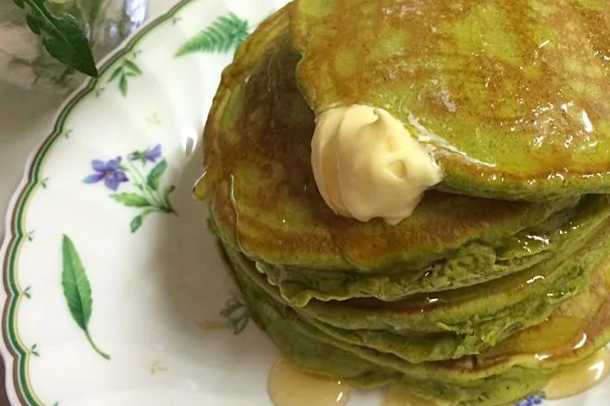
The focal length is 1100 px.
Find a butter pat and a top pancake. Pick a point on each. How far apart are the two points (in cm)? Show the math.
Butter pat: at (369, 164), depth ≈ 28.1 cm
Top pancake: at (513, 61), depth ≈ 30.2 cm
Gap in the image plane ≈ 4.8 cm
Depth gap = 30.2 − 28.1 = 2.1 cm
Total distance = √(gap in the image plane² + depth gap²) = √(4.8² + 2.1²) = 5.2 cm
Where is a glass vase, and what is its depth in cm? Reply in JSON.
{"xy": [87, 9], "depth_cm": 39.4}
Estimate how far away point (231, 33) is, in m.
0.412
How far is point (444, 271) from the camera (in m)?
0.301
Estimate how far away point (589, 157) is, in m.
0.290
